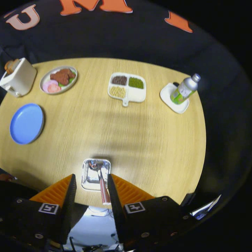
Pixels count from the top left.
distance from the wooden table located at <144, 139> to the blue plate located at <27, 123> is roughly 0.49 meters
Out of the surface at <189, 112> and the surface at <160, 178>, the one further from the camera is the surface at <189, 112>.
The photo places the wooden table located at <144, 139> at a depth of 0.39 meters.
